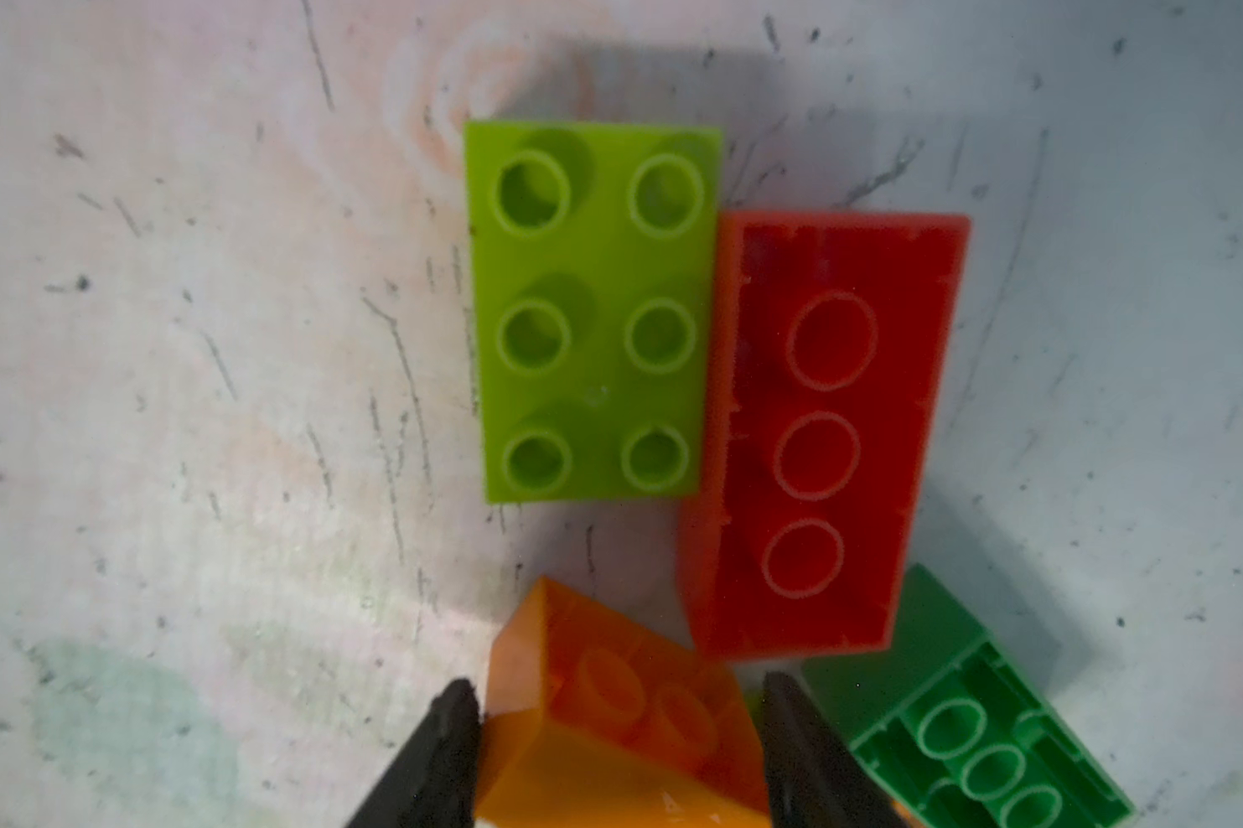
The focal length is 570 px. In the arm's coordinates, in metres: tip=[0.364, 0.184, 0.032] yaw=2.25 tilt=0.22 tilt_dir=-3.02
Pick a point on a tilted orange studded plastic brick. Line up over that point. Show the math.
Tilted orange studded plastic brick: pixel (603, 747)
Spot straight below the gripper: (608, 699)
Error right in the image: about -0.001 m
Error up in the image: about 0.005 m (measured parallel to the ground, though from here the point appears below the landing spot)
Image right, in the arm's axes = (cos(yaw), sin(yaw)) = (cos(2.25), sin(2.25)) = (-0.628, 0.778)
Image up, in the arm's axes = (-sin(yaw), cos(yaw)) = (-0.778, -0.628)
Move = error right * image right + error up * image up = -0.001 * (-0.628, 0.778) + 0.005 * (-0.778, -0.628) = (-0.003, -0.004) m
Goal = tip + move = (0.364, 0.184) + (-0.003, -0.004) = (0.361, 0.180) m
Distance to move = sqrt((-0.003)^2 + (-0.004)^2) = 0.005 m
Lined up before the move (within 0.02 m)? 0.005 < 0.02, so yes
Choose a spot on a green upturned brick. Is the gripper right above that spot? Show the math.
Green upturned brick: pixel (968, 727)
Spot straight below the gripper: (608, 699)
Error right in the image: about 0.066 m
Error up in the image: about -0.011 m
Image right, in the arm's axes = (cos(yaw), sin(yaw)) = (cos(2.25), sin(2.25)) = (-0.628, 0.778)
Image up, in the arm's axes = (-sin(yaw), cos(yaw)) = (-0.778, -0.628)
Move = error right * image right + error up * image up = 0.066 * (-0.628, 0.778) + (-0.011) * (-0.778, -0.628) = (-0.033, 0.058) m
Goal = tip + move = (0.364, 0.184) + (-0.033, 0.058) = (0.331, 0.242) m
Distance to move = sqrt((-0.033)^2 + 0.058^2) = 0.067 m
Lined up (within 0.02 m)? 0.067 >= 0.02, so no
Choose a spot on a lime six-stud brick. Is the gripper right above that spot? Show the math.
Lime six-stud brick: pixel (595, 312)
Spot straight below the gripper: (608, 699)
Error right in the image: about -0.002 m
Error up in the image: about 0.062 m
Image right, in the arm's axes = (cos(yaw), sin(yaw)) = (cos(2.25), sin(2.25)) = (-0.628, 0.778)
Image up, in the arm's axes = (-sin(yaw), cos(yaw)) = (-0.778, -0.628)
Move = error right * image right + error up * image up = -0.002 * (-0.628, 0.778) + 0.062 * (-0.778, -0.628) = (-0.047, -0.040) m
Goal = tip + move = (0.364, 0.184) + (-0.047, -0.040) = (0.317, 0.144) m
Distance to move = sqrt((-0.047)^2 + (-0.040)^2) = 0.062 m
Lined up (within 0.02 m)? 0.062 >= 0.02, so no
